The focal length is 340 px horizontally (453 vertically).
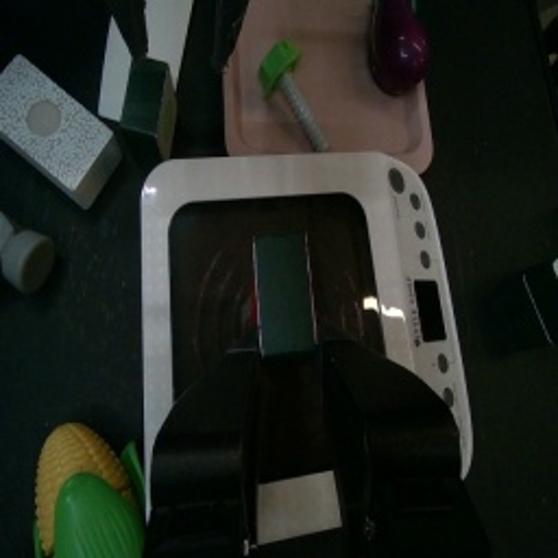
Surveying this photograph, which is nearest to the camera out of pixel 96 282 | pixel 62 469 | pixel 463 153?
pixel 62 469

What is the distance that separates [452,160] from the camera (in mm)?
243

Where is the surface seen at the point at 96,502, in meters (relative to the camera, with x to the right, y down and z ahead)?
(-0.076, 0.069, 0.141)

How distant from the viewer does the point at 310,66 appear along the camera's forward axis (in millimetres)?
234

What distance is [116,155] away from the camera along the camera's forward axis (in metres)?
0.20

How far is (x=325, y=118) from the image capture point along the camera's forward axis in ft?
0.75

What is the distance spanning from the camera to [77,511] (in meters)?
0.14

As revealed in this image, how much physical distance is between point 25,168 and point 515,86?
13.65 inches

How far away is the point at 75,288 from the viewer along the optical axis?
189mm

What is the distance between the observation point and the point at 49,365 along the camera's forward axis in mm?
181

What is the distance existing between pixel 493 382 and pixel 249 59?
0.23 m

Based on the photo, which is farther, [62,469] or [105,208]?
[105,208]

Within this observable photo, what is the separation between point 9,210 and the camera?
0.19 metres

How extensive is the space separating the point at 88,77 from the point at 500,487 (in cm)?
31.6

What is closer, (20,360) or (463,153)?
(20,360)

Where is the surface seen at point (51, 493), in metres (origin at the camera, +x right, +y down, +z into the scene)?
(-0.100, 0.070, 0.148)

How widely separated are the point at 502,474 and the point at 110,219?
0.26 metres
